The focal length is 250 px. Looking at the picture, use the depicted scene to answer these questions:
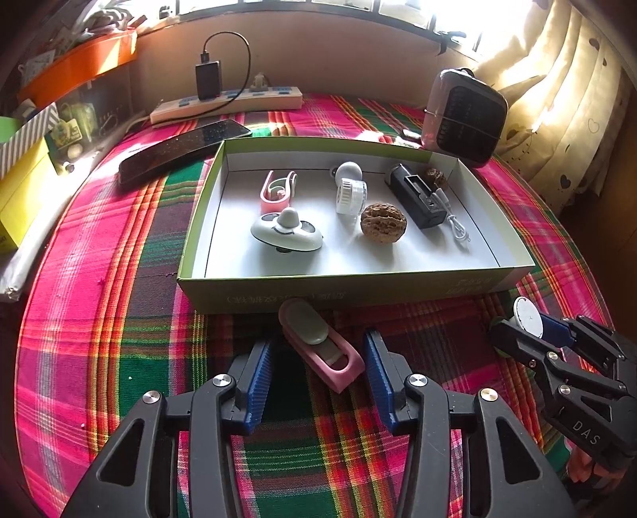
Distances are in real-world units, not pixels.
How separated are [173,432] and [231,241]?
123 mm

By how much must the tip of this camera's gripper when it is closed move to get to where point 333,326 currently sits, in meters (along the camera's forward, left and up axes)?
(0.005, -0.008, 0.004)

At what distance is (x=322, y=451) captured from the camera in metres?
0.096

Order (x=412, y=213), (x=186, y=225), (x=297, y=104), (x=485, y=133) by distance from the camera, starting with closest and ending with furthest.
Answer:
(x=186, y=225) → (x=412, y=213) → (x=485, y=133) → (x=297, y=104)

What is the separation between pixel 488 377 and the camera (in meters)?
0.122

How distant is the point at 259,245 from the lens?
15.9 centimetres

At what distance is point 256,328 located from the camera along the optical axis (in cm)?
13.0

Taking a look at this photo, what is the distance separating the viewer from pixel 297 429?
0.101 meters

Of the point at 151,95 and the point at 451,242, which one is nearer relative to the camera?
the point at 451,242

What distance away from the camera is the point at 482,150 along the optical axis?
0.836 feet

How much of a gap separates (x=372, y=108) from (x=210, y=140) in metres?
0.320

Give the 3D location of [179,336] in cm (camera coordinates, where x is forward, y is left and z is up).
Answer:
(12.0, 7.9, -3.7)

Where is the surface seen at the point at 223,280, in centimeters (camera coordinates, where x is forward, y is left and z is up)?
(10.1, 4.1, -0.4)

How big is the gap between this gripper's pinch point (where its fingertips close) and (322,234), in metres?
0.063

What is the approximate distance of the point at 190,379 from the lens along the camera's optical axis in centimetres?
10.7

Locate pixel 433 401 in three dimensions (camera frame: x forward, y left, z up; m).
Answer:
(0.065, -0.037, -0.042)

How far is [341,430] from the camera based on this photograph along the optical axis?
0.103 meters

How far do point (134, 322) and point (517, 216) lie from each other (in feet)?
1.366

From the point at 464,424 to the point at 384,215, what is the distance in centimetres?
13.1

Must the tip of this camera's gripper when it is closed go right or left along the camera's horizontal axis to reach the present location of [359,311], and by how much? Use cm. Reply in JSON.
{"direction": "right", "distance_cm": 2.4}

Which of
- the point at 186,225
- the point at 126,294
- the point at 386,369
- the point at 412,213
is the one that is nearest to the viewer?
the point at 386,369

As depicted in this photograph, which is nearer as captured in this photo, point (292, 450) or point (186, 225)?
point (292, 450)

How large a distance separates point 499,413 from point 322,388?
85 mm

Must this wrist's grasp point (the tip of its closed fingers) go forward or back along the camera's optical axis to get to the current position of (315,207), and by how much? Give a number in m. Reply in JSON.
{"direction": "forward", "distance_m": 0.057}

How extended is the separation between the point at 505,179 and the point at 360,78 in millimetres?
364

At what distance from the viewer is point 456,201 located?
0.223 m

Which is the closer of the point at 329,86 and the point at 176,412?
the point at 176,412
